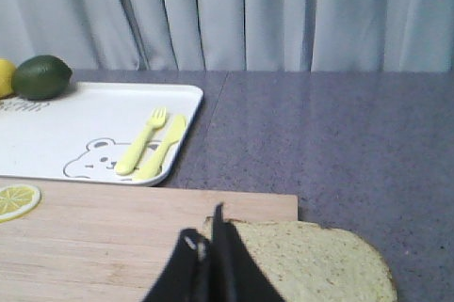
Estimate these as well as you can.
Need the left-right offset of the bread at <330, 275> wrt the fingertips.
=> right by 0.090 meters
Report the distance the bread at <330, 275> lies ahead of the fingertips along the gripper's heading.
=> 0.183 meters
Based on the wrist camera, what up or down move of the end effector aligns it with the bread at <330, 275>?
=> down by 0.143 meters
